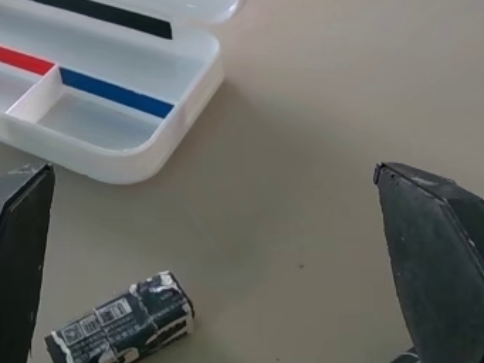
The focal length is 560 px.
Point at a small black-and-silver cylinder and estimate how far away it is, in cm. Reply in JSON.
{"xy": [124, 332], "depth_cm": 16.3}
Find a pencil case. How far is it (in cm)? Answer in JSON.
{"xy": [81, 10], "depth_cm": 28.8}
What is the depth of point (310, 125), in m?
0.235
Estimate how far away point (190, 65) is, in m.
0.270
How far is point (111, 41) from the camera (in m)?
0.286
